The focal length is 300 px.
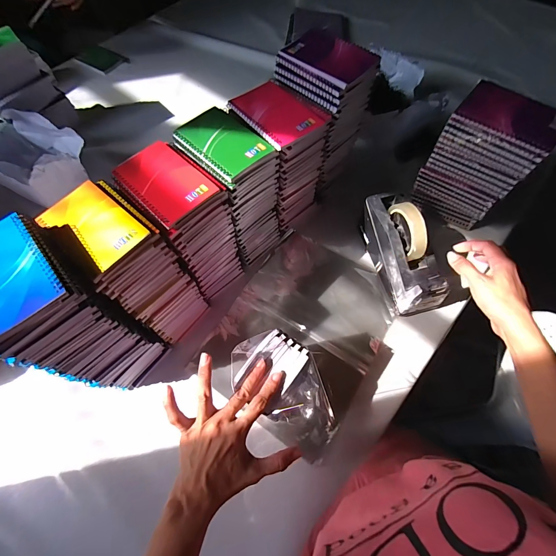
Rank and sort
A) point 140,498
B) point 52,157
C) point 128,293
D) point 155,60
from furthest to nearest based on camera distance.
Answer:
point 155,60
point 52,157
point 140,498
point 128,293

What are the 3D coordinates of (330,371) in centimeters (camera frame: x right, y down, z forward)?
(8.8, 15.6, 50.2)

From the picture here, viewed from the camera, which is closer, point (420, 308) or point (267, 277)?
point (420, 308)

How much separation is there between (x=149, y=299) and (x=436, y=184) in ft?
1.695

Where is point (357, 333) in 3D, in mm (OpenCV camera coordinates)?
(135, 95, 514)

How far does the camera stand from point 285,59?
0.454 meters

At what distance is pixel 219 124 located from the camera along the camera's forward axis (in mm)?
435

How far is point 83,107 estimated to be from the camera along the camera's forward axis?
0.783 metres

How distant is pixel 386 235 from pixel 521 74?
738mm

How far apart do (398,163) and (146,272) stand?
1.974ft

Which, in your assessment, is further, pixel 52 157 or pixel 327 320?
pixel 52 157

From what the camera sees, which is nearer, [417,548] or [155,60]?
[417,548]

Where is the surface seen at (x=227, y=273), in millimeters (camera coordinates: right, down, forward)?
(-91, -9, 541)

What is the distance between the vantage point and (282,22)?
911 millimetres

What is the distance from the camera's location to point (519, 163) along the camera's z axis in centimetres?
41.2

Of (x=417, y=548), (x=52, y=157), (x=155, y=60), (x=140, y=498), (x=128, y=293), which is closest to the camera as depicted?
(x=417, y=548)

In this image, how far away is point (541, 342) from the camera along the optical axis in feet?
1.075

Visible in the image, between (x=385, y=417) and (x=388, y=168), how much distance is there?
525 millimetres

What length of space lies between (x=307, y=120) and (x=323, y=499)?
21.01 inches

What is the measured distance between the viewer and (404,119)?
0.636 metres

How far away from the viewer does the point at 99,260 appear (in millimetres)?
338

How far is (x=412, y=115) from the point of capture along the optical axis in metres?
0.634

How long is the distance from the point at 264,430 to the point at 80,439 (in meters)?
0.285
